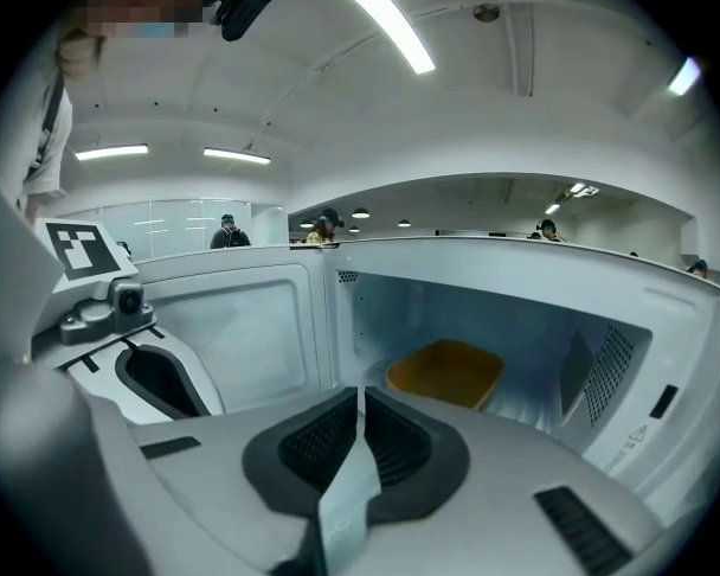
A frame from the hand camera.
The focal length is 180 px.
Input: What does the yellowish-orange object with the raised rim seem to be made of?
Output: Plastic
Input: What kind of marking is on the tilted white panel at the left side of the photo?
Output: A black and white square marker pattern
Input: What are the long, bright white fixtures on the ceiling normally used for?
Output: They are used to light up the room.
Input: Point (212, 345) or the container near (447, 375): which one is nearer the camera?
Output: point (212, 345)
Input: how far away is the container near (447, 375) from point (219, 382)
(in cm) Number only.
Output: 32.5
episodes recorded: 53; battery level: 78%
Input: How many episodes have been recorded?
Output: 53 episodes
